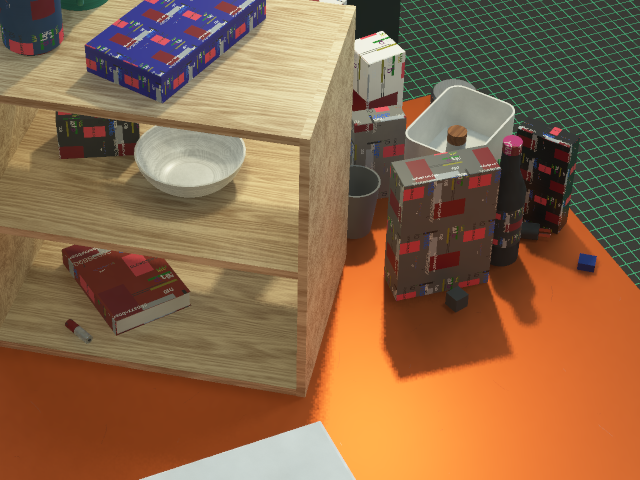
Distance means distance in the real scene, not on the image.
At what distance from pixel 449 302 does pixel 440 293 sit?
0.04 meters

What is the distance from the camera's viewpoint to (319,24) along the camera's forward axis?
2.31m

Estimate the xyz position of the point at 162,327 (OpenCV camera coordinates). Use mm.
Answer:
(-239, 133, 2519)

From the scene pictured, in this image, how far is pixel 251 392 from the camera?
2440 mm

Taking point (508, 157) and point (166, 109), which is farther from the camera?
point (508, 157)

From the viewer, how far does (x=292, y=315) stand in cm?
254.4

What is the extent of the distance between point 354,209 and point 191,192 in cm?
38.8

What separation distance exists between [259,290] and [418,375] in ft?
0.96

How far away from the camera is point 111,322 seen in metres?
2.50

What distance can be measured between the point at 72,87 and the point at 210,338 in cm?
49.6

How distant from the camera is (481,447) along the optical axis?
2369 mm

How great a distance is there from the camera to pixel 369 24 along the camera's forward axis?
321.2cm

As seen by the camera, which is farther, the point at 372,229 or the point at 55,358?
the point at 372,229

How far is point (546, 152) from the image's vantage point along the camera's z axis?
2.63 m

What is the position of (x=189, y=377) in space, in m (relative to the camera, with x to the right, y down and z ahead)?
(-0.193, 0.203, 2.459)

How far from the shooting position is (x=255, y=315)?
254.2 cm

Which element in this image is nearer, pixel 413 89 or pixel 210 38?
pixel 210 38
